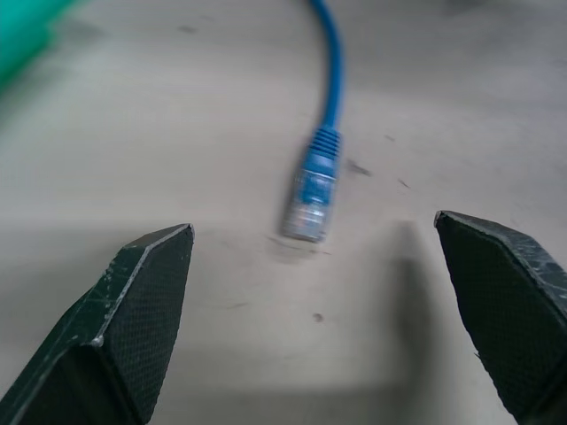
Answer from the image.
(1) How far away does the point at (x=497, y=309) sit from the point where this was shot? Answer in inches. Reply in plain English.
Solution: Approximately 2.8 in.
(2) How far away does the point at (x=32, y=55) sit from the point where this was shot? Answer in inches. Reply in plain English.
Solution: Approximately 5.3 in.
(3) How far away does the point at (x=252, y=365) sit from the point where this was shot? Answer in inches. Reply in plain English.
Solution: Approximately 3.5 in.
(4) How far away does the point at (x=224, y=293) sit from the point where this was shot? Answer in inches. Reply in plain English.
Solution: Approximately 3.8 in.
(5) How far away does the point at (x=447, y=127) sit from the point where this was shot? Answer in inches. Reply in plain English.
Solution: Approximately 5.1 in.
